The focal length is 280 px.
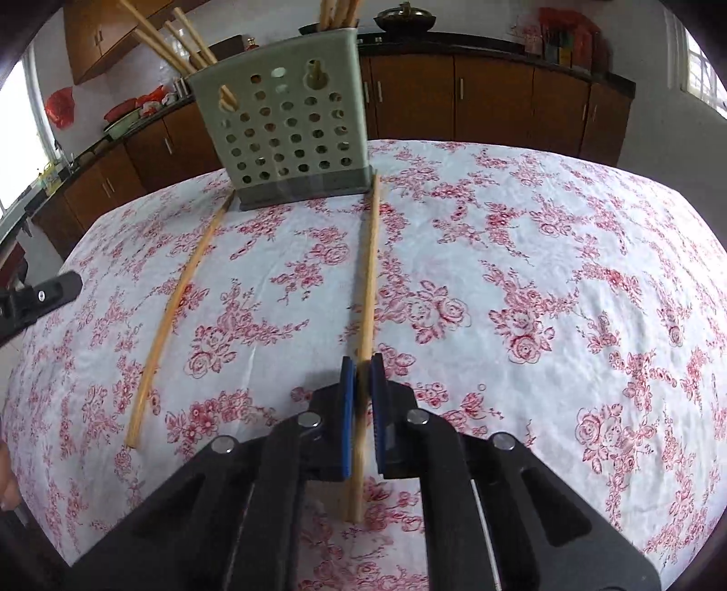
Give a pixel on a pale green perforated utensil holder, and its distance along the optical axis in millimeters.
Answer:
[286, 132], 184 millimeters

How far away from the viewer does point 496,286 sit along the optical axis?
151 mm

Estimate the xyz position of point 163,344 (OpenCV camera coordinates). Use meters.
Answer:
(-0.132, 0.032, 0.150)

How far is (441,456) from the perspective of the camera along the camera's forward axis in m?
0.061

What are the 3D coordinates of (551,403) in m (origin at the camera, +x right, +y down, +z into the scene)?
(0.090, 0.051, 0.103)

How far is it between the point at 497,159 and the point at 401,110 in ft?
3.529

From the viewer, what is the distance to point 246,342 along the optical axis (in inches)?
5.75

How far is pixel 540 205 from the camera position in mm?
202

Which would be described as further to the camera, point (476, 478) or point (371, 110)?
point (371, 110)

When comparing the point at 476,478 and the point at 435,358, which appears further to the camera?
the point at 435,358

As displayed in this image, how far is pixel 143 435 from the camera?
11.0 cm

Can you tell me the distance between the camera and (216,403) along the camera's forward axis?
0.123m

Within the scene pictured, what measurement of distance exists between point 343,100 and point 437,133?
123.6cm

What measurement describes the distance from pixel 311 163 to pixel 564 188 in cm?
25.4

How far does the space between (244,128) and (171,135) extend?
1.507 metres

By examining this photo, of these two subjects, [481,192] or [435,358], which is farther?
[481,192]

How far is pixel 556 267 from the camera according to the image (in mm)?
155

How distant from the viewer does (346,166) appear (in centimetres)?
21.3
